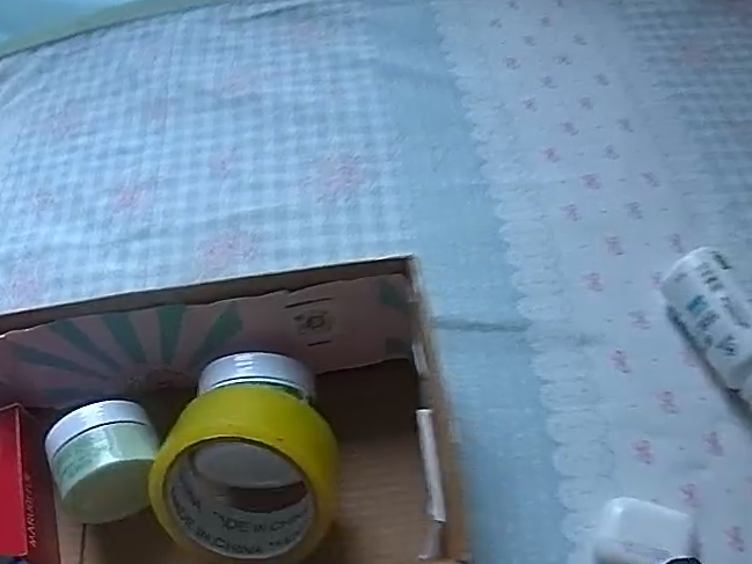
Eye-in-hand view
**How far apart are the yellow tape roll seen at x=224, y=495 and the cardboard box seen at x=153, y=328 in real space, point to point?**
Just about 10.3 centimetres.

**For my lab report, what is the width of the yellow tape roll seen at x=224, y=495?**
roughly 9.1 centimetres

